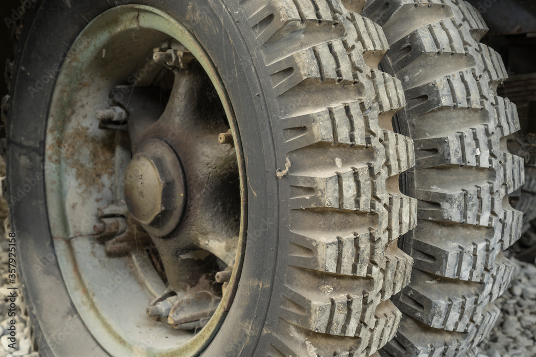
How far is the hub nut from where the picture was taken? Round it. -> 99 cm
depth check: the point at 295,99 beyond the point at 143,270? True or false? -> False
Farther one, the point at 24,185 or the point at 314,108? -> The point at 24,185
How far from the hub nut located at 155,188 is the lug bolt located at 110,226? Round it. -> 20 cm
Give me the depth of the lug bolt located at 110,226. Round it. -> 115 cm
